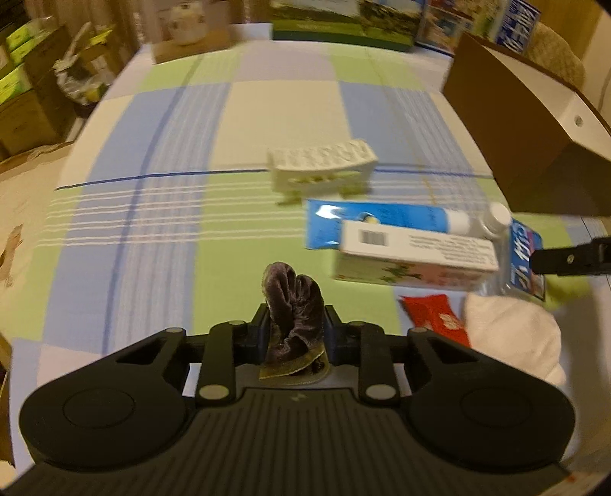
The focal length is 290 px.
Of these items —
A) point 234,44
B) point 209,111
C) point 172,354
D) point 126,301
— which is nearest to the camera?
point 172,354

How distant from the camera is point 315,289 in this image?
14.7 centimetres

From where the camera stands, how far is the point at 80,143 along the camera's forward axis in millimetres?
274

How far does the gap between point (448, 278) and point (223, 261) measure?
0.171 metres

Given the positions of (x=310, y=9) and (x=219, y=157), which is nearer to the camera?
(x=219, y=157)

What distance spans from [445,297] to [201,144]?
272 millimetres

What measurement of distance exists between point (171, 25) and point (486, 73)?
461mm

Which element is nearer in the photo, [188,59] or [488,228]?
[488,228]

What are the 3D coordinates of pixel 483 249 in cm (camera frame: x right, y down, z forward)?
(14.1, 0.5, 18.4)

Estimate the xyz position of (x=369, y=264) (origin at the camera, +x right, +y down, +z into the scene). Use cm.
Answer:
(4.7, 1.5, 18.7)

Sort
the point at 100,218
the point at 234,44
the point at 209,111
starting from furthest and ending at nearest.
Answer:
the point at 234,44 → the point at 209,111 → the point at 100,218

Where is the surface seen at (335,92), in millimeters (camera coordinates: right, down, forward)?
(48, -198, 336)

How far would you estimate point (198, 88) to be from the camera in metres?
0.329

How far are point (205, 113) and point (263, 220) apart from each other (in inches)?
6.75

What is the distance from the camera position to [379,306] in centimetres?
20.0

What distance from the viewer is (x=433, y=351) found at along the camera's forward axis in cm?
7.7

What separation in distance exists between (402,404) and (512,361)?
153 millimetres

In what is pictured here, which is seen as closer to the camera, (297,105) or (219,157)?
(219,157)

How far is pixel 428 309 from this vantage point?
17.6 centimetres

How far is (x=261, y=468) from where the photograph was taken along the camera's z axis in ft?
0.126

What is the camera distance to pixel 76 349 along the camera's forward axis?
0.162 metres

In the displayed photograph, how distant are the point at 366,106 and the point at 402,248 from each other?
228mm

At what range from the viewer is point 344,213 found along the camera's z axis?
234 mm
